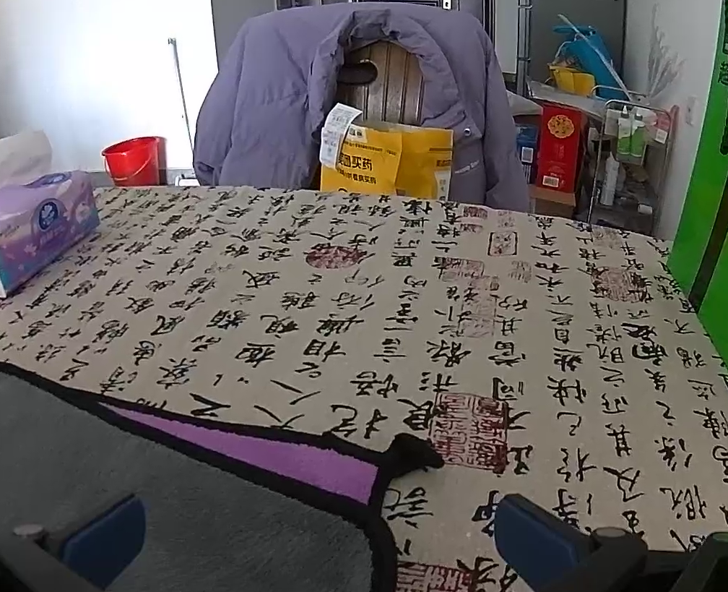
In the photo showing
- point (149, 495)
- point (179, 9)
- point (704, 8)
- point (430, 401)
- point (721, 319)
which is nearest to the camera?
point (149, 495)

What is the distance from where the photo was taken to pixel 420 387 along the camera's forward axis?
10.73 inches

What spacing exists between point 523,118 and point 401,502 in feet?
5.853

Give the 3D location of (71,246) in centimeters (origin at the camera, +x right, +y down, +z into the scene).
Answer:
(-26.9, -5.4, 44.7)

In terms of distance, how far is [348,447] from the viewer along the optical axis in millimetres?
224

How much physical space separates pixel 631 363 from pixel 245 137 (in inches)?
30.70

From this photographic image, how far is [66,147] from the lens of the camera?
9.715 ft

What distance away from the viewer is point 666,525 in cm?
19.1

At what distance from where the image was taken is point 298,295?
1.163ft

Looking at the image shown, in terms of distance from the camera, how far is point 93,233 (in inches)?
18.50

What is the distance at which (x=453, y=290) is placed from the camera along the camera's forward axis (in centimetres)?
35.8

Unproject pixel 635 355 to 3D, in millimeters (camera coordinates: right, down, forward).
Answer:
(164, 31, 294)

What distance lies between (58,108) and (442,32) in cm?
295.1

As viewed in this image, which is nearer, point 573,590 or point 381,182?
point 573,590

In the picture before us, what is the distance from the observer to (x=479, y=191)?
0.820 metres

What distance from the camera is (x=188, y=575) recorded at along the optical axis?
0.166m

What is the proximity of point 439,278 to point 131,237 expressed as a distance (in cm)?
27.6

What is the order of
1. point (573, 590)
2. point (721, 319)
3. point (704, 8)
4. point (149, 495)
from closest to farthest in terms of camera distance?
1. point (573, 590)
2. point (149, 495)
3. point (721, 319)
4. point (704, 8)

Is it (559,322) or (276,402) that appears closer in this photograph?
(276,402)

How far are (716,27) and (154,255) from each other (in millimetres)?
1555

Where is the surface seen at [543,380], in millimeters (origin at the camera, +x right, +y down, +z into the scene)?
(97, 43, 276)

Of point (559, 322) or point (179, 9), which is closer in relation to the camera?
point (559, 322)

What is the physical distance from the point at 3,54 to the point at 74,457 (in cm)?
368.8
